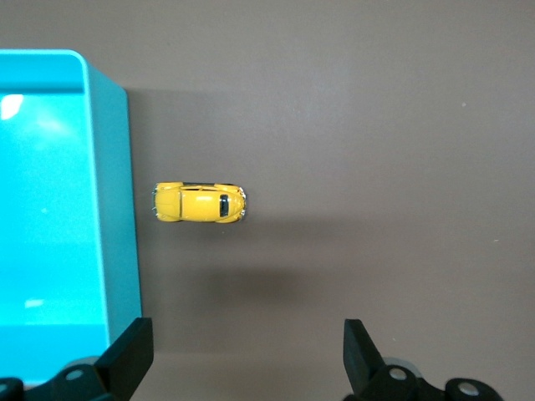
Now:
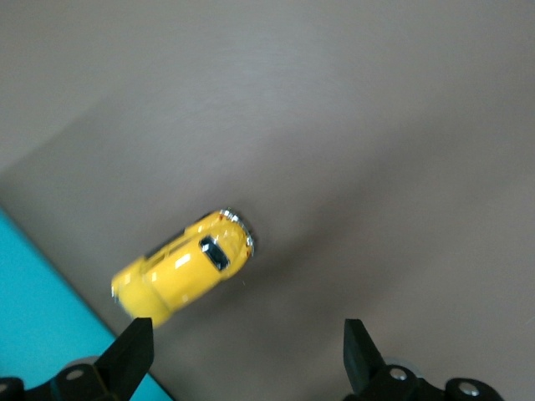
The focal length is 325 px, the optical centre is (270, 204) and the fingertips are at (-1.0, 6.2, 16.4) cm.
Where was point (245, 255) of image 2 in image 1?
[236, 217]
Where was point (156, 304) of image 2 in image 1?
[176, 209]
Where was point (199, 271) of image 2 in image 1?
[208, 209]
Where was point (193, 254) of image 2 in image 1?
[213, 198]
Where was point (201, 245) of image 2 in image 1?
[221, 197]
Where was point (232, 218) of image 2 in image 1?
[243, 195]
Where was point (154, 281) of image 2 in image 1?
[183, 197]
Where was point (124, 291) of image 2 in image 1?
[163, 191]
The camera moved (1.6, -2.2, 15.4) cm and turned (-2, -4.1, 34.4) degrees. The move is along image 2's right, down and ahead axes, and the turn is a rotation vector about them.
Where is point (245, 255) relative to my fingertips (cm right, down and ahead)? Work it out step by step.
In image 1: (236, 217)
Lens distortion: small
Corrected for the turn = (236, 217) rotated by (2, 4.1, -34.4) degrees = (268, 216)
Shift in y = 216 - 255 = -39 px
Pixels from centre = 216 - 204 = 12 px
Depth = (focal length * move down - pixels from centre * move ahead) / shift = (325 * (-2.2) - 12 * 15.4) / (-39) = (-715 - 184.8) / (-39) = -899.8 / (-39) = 23.1 cm
Right of the camera = (x - centre x) * depth / focal length = (245 - 270) * 23.1 / 325 = -1.8 cm
Down from the camera = (y - centre y) * depth / focal length = (255 - 204) * 23.1 / 325 = 3.6 cm
From the fingertips = (right, down, depth) - fingertips = (-1.8, 3.6, 23.1) - (-1.0, 6.2, 16.4) = (-0.8, -2.6, 6.7) cm
Between the fingers? no
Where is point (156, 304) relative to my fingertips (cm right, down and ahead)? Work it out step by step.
In image 1: (176, 209)
Lens distortion: small
Corrected for the turn = (176, 209) rotated by (2, 4.1, -34.4) degrees = (215, 243)
Shift in y = 243 - 304 = -61 px
Pixels from centre = 243 - 204 = 39 px
Depth = (focal length * move down - pixels from centre * move ahead) / shift = (325 * (-2.2) - 39 * 15.4) / (-61) = (-715 - 600.6) / (-61) = -1315.6 / (-61) = 21.6 cm
Right of the camera = (x - centre x) * depth / focal length = (156 - 270) * 21.6 / 325 = -7.6 cm
Down from the camera = (y - centre y) * depth / focal length = (304 - 204) * 21.6 / 325 = 6.6 cm
From the fingertips = (right, down, depth) - fingertips = (-7.6, 6.6, 21.6) - (-1.0, 6.2, 16.4) = (-6.6, 0.4, 5.2) cm
Between the fingers? no
